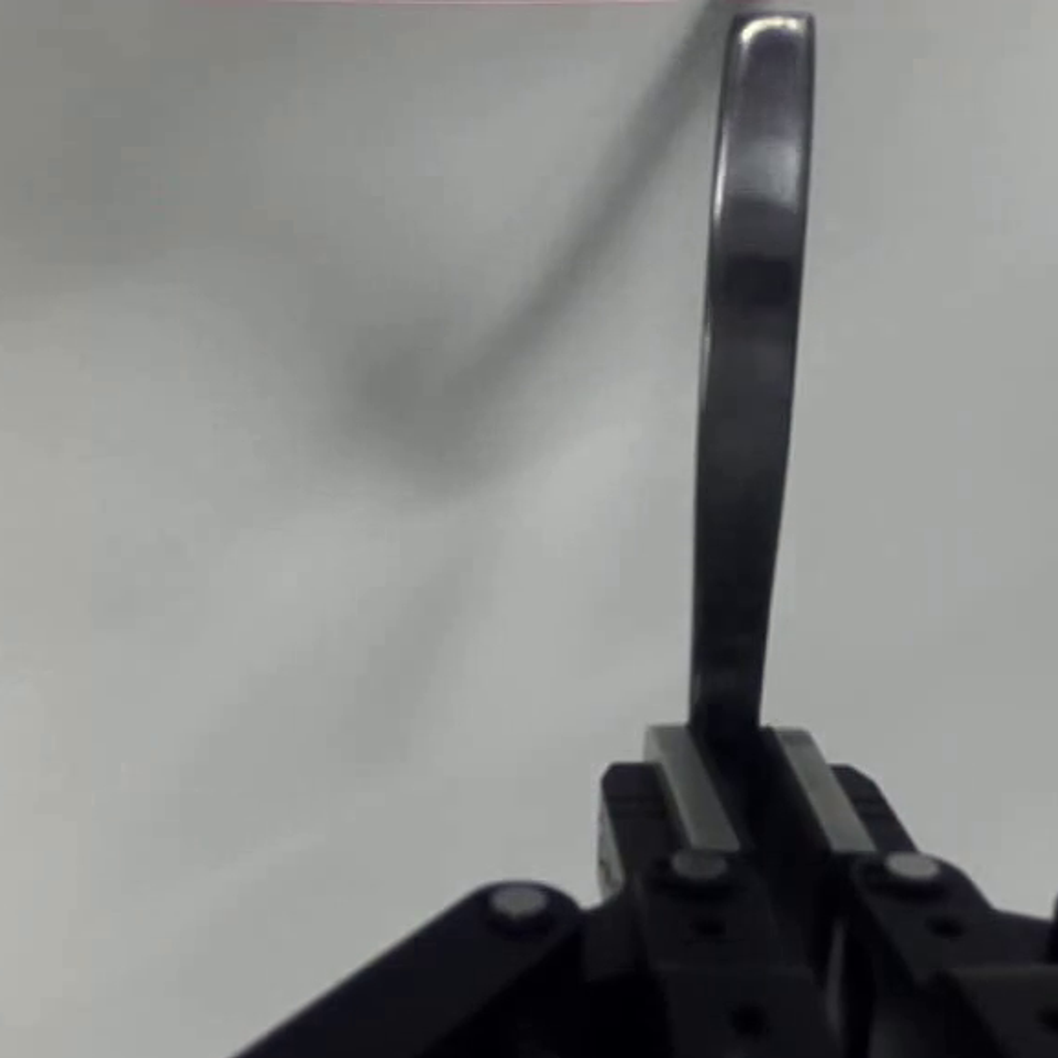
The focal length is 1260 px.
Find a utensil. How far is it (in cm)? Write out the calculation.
Pixel: (752, 369)
Endpoints: (701, 375), (794, 382)
Apparent size = √((794 − 701)² + (382 − 375)²) = 93 px
Actual size ≈ 1.1 cm
Distance = focal length × actual size / apparent size = 1260 × 1.1 / 93 = 14.9 cm
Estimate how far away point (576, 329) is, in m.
0.166
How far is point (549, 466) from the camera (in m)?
0.180
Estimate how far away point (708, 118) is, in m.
0.153
